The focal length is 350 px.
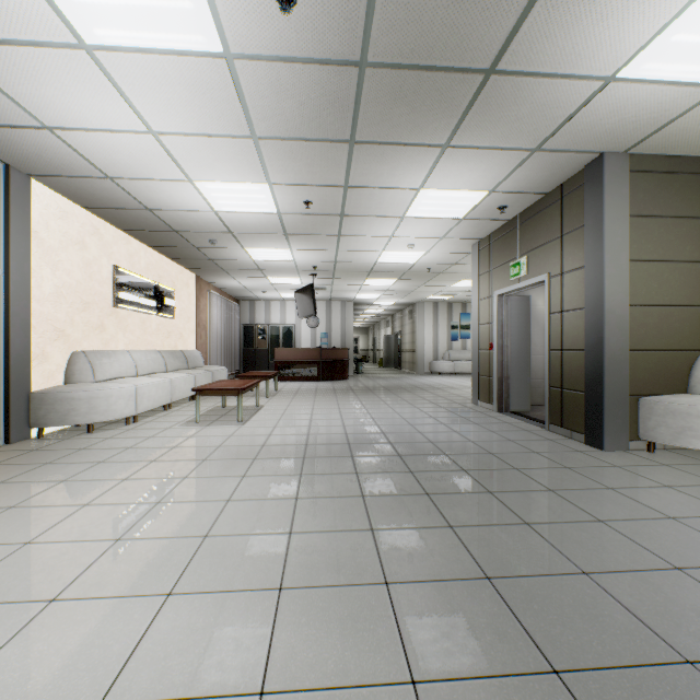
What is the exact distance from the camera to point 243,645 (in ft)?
4.33

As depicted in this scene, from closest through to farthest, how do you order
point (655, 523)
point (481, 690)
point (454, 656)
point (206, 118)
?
point (481, 690)
point (454, 656)
point (655, 523)
point (206, 118)

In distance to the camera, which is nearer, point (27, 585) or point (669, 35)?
point (27, 585)

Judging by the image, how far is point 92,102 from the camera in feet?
10.1

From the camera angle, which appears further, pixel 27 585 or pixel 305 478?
pixel 305 478

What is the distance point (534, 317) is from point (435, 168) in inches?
169

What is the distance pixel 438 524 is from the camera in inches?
88.0

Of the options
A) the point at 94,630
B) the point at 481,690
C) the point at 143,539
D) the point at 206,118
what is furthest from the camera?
the point at 206,118

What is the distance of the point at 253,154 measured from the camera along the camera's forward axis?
12.8 ft

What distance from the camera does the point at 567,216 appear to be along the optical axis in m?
4.47

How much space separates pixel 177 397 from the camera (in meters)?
6.74

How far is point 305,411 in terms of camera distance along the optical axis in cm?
631

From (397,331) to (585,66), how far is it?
1761 centimetres

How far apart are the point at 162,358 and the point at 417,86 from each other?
22.9 feet

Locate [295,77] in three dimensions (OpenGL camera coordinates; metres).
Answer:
(-0.43, 2.18, -2.79)

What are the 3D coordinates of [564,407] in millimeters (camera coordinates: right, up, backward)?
(2770, -740, -4512)

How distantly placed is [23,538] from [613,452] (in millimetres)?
5103

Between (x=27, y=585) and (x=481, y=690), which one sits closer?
(x=481, y=690)

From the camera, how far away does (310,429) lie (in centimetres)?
492

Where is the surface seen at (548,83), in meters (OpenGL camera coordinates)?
(1.62, 2.18, -2.86)

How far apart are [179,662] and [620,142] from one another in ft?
17.6

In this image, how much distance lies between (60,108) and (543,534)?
512 centimetres

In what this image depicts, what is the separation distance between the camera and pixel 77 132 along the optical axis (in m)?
3.51
